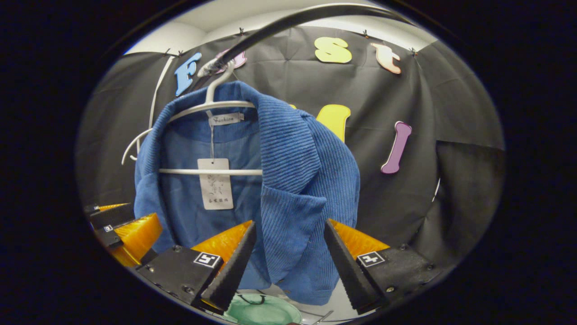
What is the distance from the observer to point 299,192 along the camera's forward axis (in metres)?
0.142

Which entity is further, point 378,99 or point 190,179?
point 378,99

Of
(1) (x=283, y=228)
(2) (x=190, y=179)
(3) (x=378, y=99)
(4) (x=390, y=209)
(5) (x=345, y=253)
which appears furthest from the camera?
(4) (x=390, y=209)

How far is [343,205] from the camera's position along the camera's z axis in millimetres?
152

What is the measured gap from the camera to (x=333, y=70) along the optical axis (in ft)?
1.630

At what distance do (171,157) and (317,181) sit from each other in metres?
0.197

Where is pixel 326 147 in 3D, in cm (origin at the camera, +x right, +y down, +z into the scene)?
(3.9, -2.3, 15.0)

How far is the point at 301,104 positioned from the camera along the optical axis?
54.4 centimetres

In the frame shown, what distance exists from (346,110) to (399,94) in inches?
13.95

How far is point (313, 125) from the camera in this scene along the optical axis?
146 millimetres

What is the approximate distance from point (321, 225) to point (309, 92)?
570 mm

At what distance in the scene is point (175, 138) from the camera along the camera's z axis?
0.150 metres

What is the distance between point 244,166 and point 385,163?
2.118 feet

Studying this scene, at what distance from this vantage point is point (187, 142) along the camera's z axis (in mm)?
159

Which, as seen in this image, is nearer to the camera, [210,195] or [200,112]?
[200,112]

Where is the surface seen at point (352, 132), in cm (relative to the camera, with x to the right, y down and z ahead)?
(26.5, -16.3, 55.6)

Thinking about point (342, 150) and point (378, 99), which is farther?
point (378, 99)

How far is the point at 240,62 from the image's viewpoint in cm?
50.7

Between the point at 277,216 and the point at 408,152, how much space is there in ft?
2.482

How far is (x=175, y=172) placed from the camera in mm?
153

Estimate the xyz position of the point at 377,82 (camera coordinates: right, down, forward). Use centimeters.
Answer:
(41.8, -45.3, 48.4)

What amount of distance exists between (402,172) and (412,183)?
11.4 centimetres

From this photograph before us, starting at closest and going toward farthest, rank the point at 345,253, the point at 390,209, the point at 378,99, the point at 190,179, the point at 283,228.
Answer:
1. the point at 345,253
2. the point at 283,228
3. the point at 190,179
4. the point at 378,99
5. the point at 390,209
